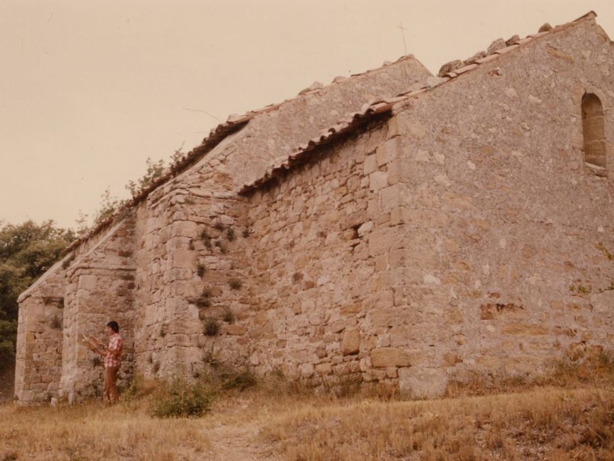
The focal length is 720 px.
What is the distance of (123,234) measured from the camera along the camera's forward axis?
15.2m

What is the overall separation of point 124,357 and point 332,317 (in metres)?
5.54

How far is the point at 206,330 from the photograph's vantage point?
12065mm

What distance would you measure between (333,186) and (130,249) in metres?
6.14

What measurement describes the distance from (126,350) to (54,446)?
22.8 feet

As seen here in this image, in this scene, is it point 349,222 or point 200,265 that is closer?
point 349,222

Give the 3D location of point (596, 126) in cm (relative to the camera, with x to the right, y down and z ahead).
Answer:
(474, -170, 1173)

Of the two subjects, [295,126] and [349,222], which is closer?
[349,222]

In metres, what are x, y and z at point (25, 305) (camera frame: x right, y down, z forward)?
(-6.82, 1.81, 17.60)

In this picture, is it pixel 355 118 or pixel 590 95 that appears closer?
pixel 355 118

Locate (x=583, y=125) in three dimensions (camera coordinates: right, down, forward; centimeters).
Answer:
(459, -174, 1188)

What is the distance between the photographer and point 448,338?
9.09 metres

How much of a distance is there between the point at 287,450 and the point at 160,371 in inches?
205

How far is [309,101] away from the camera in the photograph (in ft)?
47.3

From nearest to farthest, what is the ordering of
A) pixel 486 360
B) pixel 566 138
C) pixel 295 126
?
pixel 486 360, pixel 566 138, pixel 295 126

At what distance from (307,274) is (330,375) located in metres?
1.72

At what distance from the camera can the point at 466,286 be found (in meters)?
9.42

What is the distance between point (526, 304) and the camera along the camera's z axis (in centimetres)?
988

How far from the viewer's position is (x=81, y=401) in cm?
1384

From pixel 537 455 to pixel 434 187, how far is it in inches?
164

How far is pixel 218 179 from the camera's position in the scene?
1301cm

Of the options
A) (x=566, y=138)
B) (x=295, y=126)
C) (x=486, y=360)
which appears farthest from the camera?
(x=295, y=126)

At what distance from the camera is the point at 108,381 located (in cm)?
1306
